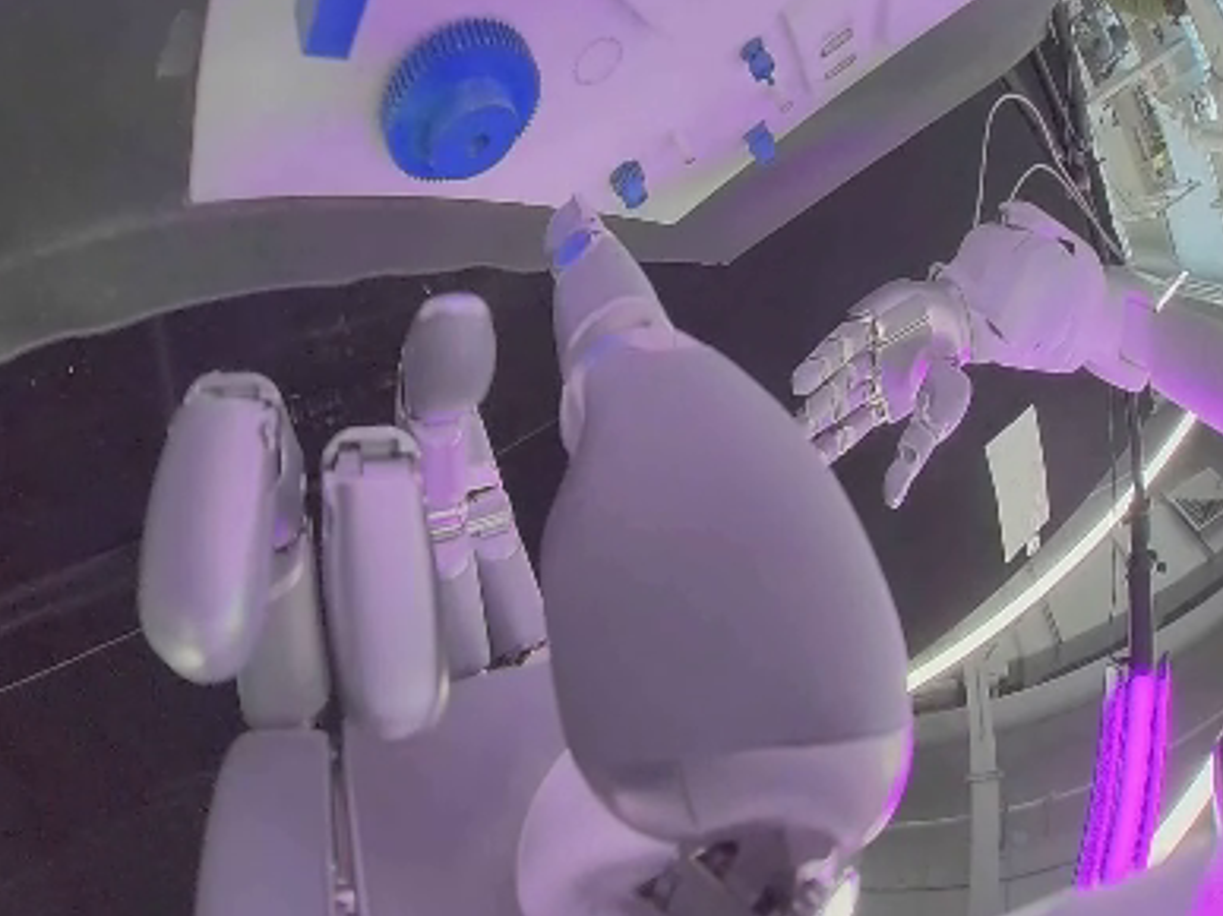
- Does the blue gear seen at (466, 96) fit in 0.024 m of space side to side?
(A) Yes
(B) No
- B
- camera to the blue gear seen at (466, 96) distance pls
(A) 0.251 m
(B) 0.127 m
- B
